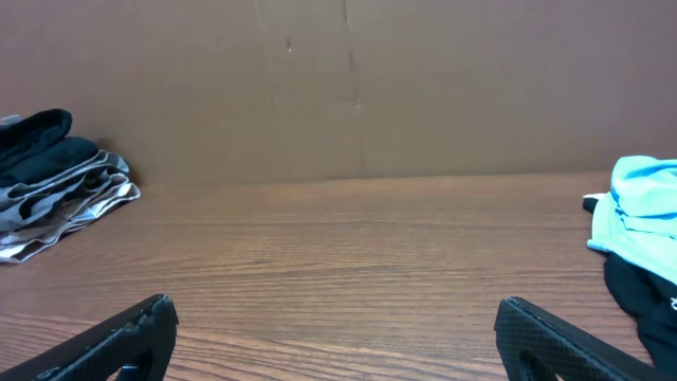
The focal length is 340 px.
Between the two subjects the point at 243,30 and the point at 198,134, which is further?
the point at 198,134

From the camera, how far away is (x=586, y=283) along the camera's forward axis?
1.116ft

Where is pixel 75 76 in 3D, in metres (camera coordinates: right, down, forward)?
(-0.510, -0.220, 0.666)

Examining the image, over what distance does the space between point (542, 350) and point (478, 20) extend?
53.2cm

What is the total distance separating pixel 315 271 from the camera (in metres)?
0.414

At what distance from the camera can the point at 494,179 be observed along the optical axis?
57.1 cm

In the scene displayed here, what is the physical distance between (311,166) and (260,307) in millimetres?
338

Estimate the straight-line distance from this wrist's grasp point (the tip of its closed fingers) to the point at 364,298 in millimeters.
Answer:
282

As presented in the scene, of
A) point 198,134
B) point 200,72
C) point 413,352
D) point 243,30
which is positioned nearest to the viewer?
point 413,352

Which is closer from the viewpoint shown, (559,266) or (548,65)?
(559,266)

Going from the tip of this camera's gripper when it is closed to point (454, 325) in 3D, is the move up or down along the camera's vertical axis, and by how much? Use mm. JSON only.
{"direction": "down", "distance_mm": 91}

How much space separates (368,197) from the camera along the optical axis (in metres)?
0.576

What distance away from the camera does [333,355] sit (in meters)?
0.305

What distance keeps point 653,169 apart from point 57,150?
93.2 cm

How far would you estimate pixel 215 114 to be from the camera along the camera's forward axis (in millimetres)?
646

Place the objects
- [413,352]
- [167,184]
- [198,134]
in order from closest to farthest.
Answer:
[413,352], [198,134], [167,184]

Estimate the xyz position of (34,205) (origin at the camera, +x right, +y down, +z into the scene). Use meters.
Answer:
(-0.477, 0.027, 0.538)

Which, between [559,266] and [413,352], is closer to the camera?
[413,352]

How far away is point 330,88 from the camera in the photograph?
0.584 meters

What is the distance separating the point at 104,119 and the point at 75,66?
4.19 inches

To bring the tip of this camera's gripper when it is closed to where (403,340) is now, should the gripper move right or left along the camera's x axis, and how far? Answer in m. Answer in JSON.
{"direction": "right", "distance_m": 0.062}

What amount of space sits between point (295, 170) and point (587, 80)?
498mm

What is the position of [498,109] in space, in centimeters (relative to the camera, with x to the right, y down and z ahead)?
(26.2, -12.7, 54.8)

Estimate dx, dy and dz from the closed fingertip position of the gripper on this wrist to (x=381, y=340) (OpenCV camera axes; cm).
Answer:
(4.2, 10.3, 21.7)

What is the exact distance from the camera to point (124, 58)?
627 mm

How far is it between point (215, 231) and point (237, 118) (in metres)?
0.224

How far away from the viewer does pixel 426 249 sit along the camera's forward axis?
42.5cm
